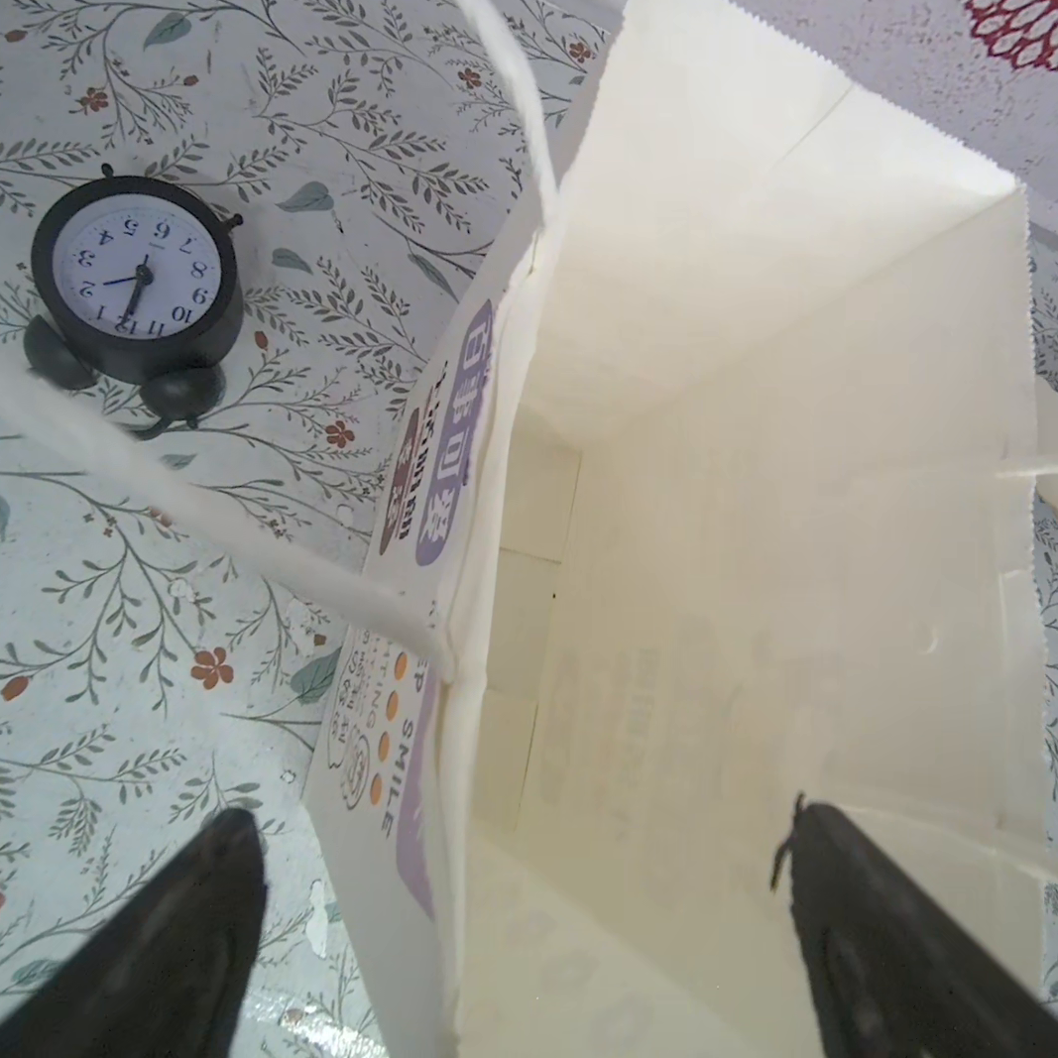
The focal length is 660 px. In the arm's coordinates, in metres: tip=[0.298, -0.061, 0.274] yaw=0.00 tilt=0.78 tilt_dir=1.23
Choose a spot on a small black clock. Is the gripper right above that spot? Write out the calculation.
Small black clock: at (132, 254)
Going straight down, the gripper lands at: (364, 707)
Offset right in the picture ~ -0.123 m
Offset up in the picture ~ 0.200 m
Picture right, in the arm's axes = (cos(yaw), sin(yaw)) = (cos(0.00), sin(0.00)) = (1.000, 0.000)
Picture up, in the arm's axes = (-sin(yaw), cos(yaw)) = (0.000, 1.000)
Move = offset right * picture right + offset up * picture up = -0.123 * (1.000, 0.000) + 0.200 * (0.000, 1.000) = (-0.123, 0.200) m
New position = tip + move = (0.298, -0.061) + (-0.123, 0.200) = (0.175, 0.139) m
Distance to move = sqrt((-0.123)**2 + 0.200**2) = 0.235 m
Lined up (within 0.02 m)? 0.235 >= 0.02, so no
